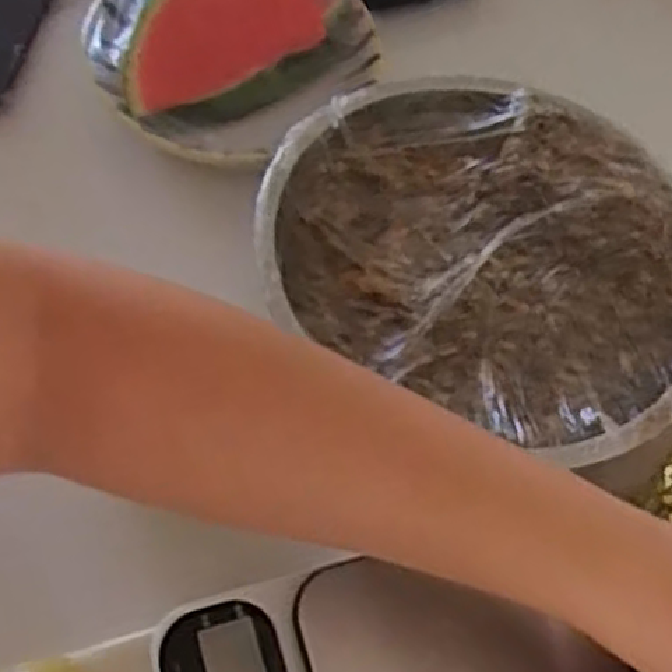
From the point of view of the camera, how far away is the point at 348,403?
33.3cm

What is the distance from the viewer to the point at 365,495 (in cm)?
32.8

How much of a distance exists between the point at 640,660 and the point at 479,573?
2.22 inches

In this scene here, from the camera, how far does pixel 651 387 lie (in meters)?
0.435

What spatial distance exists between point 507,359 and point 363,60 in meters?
0.211

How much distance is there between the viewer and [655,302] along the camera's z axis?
0.455 metres

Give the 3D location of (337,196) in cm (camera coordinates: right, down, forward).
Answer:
(0.1, -7.3, 49.0)

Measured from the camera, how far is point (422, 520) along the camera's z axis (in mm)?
328

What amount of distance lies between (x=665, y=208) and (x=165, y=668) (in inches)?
11.64

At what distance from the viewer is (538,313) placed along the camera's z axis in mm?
453

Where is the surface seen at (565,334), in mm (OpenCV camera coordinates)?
(105, -2, 449)

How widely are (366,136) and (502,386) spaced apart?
5.90 inches

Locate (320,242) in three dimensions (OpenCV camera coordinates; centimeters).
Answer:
(-0.8, -4.8, 47.7)

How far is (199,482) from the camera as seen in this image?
0.332 m

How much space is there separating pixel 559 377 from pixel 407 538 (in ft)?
0.464

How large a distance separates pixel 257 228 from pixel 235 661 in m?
0.183

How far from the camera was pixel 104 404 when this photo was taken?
0.315 metres

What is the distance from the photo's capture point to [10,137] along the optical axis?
1.766 feet
